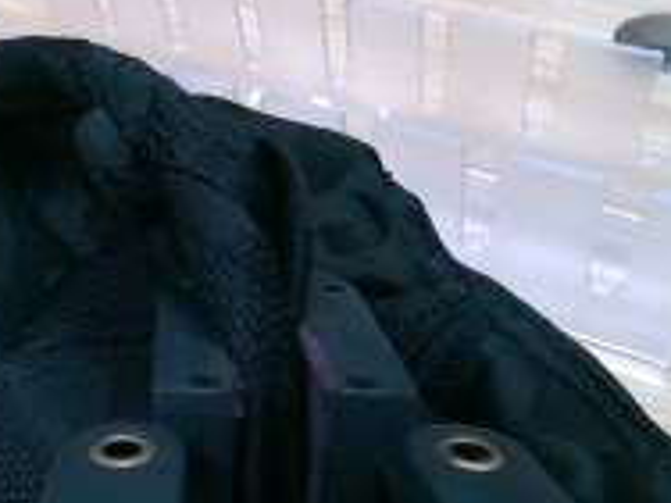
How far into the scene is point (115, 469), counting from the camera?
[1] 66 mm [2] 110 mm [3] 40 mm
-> [1]
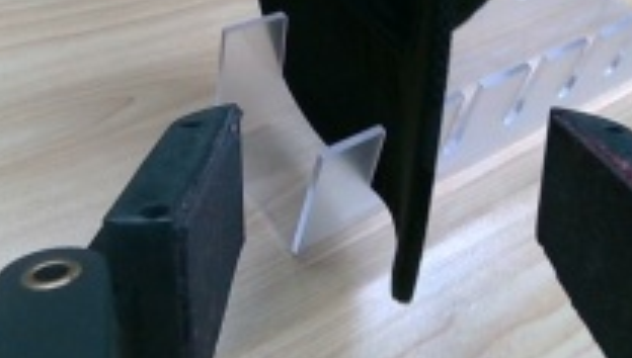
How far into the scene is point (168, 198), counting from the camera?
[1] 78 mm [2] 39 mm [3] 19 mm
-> [1]
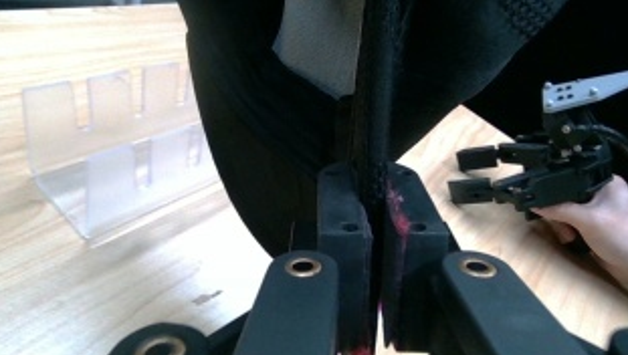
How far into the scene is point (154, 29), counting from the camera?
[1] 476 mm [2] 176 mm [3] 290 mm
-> [1]
